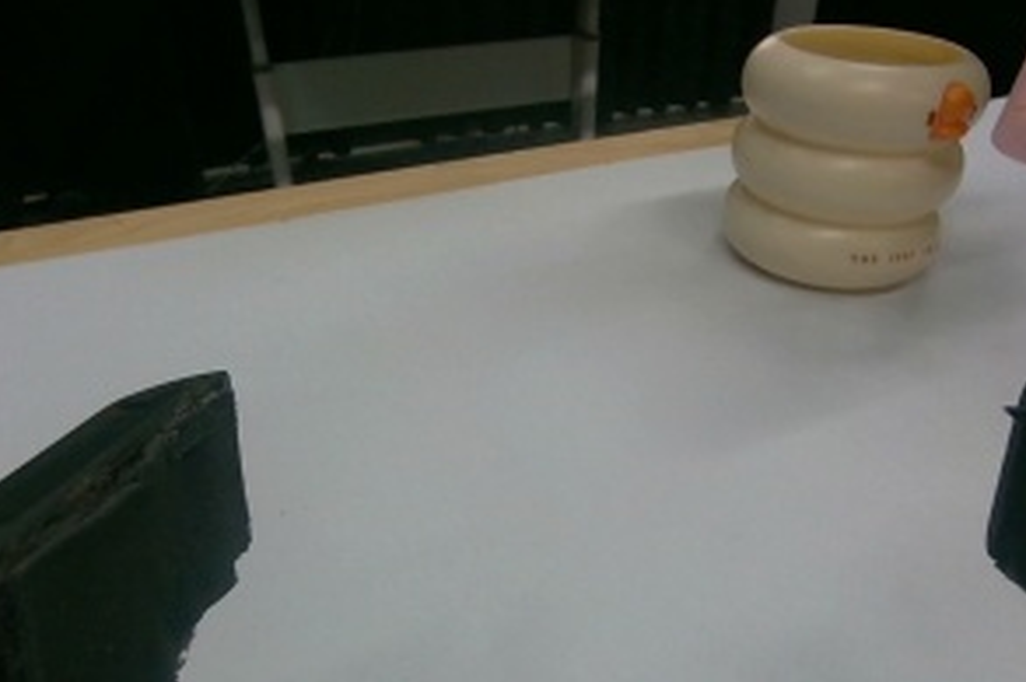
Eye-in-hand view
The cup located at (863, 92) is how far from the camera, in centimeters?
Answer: about 30.0 cm
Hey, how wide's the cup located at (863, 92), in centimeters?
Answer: about 9.8 cm
